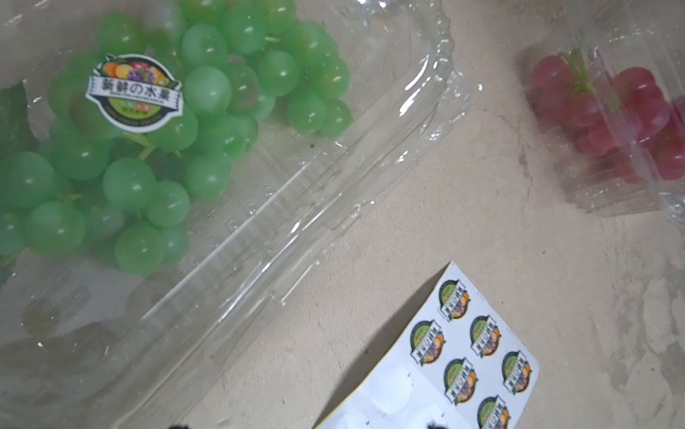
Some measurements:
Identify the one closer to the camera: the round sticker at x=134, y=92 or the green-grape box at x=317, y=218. the round sticker
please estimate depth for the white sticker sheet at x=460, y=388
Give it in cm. about 21.1cm
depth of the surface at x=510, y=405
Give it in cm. about 22.3cm
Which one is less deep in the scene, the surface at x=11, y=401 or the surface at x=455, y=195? the surface at x=11, y=401
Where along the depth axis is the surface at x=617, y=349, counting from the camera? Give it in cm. about 25.7cm
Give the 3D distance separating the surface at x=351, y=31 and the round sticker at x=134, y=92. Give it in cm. about 15.7cm
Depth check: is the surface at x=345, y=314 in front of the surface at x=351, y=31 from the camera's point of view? yep
